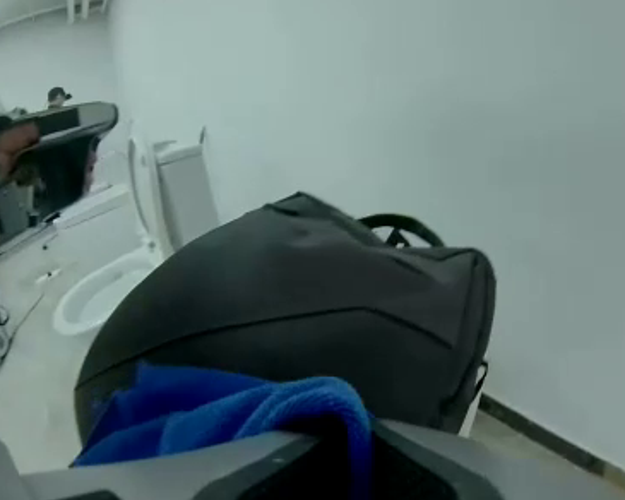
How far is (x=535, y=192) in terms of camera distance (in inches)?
15.45

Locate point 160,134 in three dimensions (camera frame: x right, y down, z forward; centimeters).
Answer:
(-103.2, -79.7, 163.1)

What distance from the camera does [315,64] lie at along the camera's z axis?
666mm

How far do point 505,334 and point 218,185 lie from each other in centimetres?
135.7

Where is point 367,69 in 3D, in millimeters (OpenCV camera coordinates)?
(117, -439, 565)

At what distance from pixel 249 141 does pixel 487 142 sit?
0.85 metres

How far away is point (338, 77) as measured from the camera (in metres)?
0.64

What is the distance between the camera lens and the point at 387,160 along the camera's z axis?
62.4cm

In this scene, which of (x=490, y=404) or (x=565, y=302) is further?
(x=490, y=404)

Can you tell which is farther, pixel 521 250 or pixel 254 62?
pixel 254 62

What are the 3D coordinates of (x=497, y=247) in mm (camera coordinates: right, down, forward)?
(406, -18, 488)

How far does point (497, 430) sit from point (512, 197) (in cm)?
90.7

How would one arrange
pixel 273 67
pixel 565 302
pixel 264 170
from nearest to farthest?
pixel 565 302, pixel 273 67, pixel 264 170

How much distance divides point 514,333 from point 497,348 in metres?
0.08

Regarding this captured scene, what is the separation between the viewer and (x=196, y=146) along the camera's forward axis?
0.69 meters

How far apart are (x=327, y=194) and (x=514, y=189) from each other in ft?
1.75

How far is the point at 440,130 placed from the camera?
49.8 cm

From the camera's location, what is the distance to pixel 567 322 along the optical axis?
1.294 feet

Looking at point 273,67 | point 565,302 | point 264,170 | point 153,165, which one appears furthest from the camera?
point 264,170

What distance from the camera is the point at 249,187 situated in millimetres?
1119

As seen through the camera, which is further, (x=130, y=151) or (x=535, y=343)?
(x=130, y=151)

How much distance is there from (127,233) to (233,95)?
0.98 meters

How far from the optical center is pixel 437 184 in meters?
0.55
